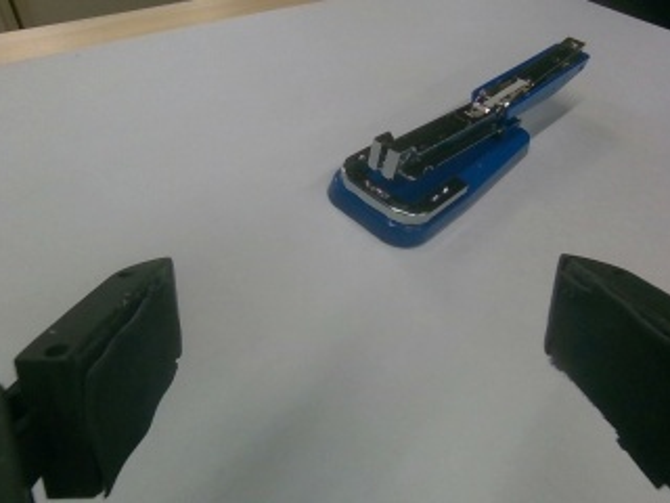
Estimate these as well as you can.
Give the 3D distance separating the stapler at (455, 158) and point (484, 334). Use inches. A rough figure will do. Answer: 4 inches.
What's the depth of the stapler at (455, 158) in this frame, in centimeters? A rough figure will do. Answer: 24 centimeters.
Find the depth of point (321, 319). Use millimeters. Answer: 183 millimeters.
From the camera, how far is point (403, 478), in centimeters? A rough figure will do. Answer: 15 centimeters.
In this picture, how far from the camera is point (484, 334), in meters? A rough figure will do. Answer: 0.19 meters.
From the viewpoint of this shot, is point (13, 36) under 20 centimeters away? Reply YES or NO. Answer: NO.
